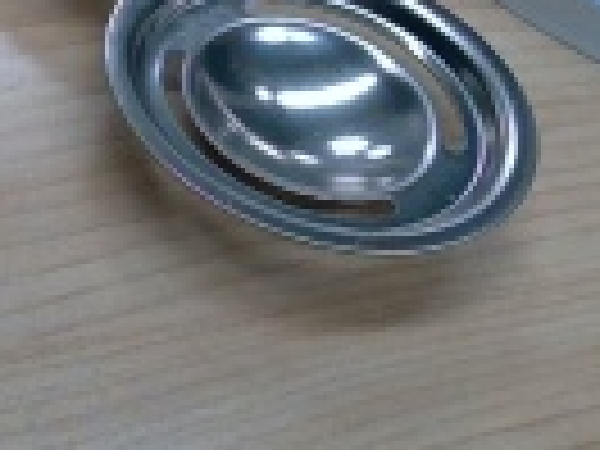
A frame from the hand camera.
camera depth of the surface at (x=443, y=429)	14.8 cm
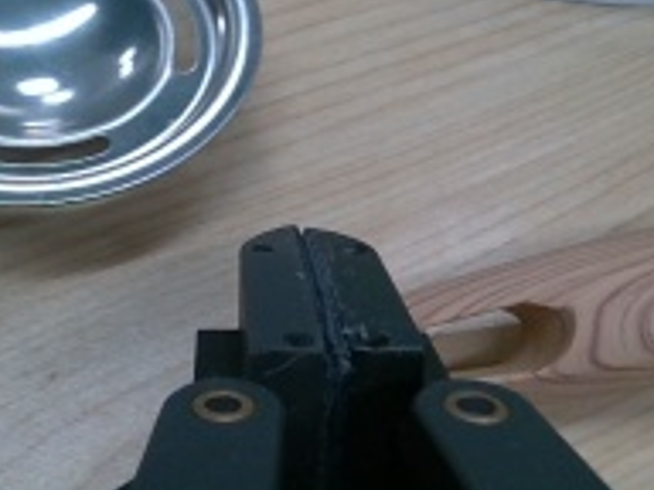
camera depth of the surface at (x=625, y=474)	11.5 cm
